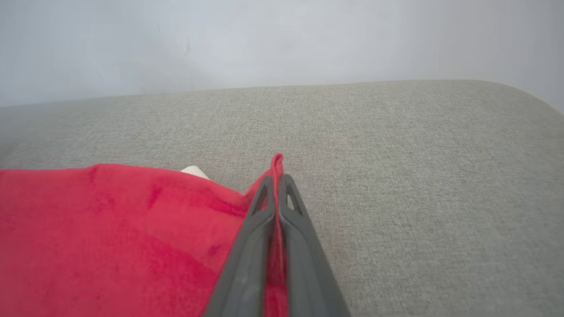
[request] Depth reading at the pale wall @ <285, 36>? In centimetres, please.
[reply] 36.6 centimeters.
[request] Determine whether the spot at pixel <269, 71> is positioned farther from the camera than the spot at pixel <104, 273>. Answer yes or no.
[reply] Yes.
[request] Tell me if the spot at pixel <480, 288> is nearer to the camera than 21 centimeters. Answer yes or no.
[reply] Yes.
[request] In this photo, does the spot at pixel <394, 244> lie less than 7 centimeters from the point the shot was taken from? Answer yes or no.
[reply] No.
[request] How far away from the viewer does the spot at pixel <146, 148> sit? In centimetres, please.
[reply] 19.1 centimeters.
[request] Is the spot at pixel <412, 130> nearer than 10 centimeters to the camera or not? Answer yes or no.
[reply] No.
